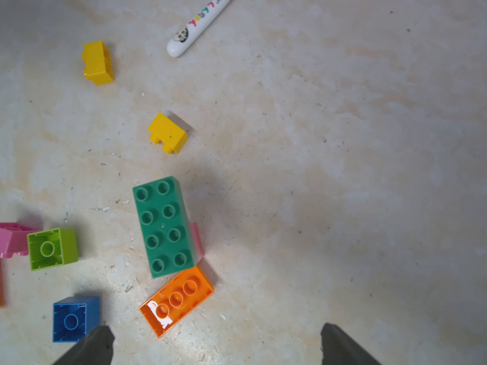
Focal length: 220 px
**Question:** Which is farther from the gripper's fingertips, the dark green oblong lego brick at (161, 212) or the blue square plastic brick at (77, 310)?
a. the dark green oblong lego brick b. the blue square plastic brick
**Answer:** b.

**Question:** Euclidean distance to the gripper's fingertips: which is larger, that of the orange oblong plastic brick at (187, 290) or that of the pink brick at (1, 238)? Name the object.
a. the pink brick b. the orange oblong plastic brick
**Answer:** a.

